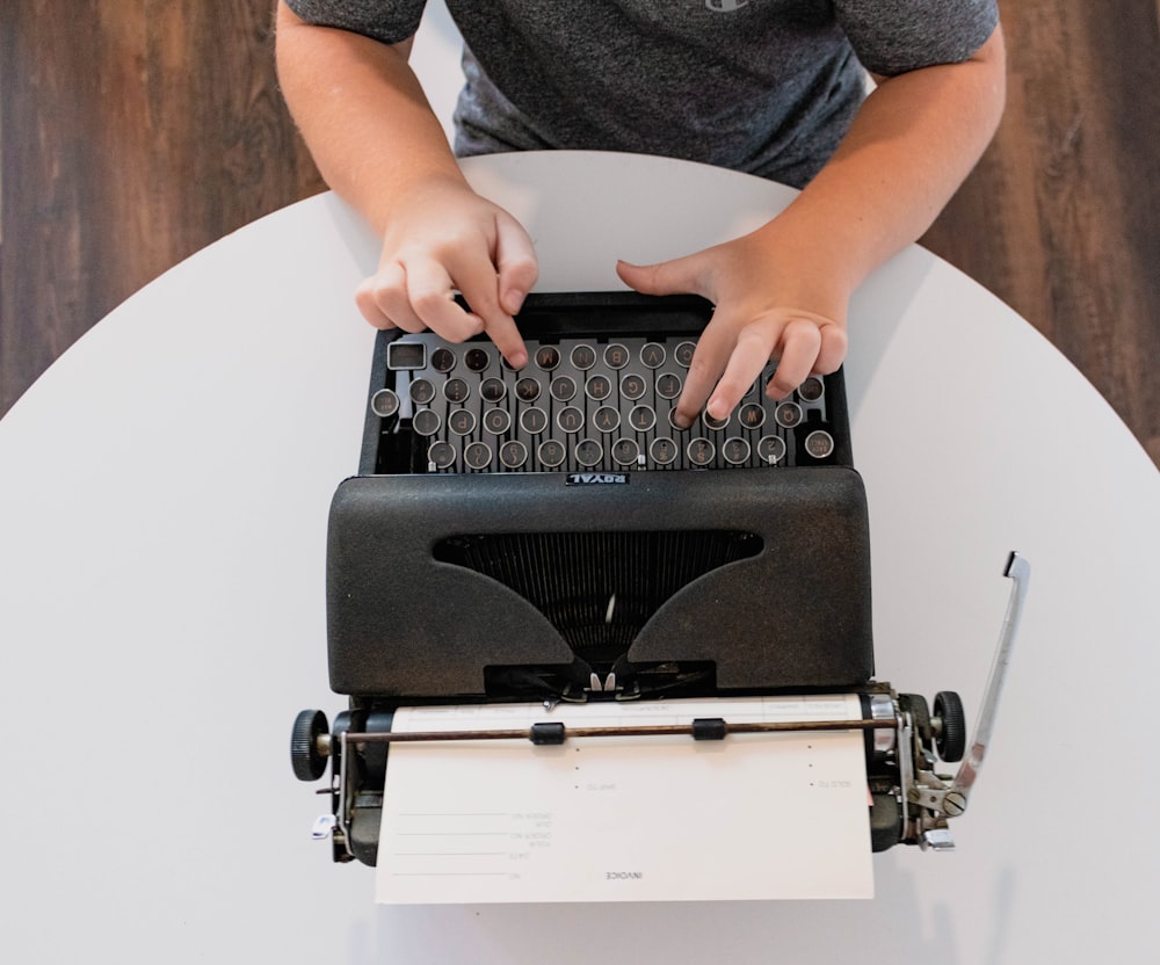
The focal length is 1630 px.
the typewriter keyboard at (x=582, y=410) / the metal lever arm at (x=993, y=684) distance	0.263 meters.
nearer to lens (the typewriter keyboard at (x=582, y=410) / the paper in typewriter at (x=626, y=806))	The paper in typewriter.
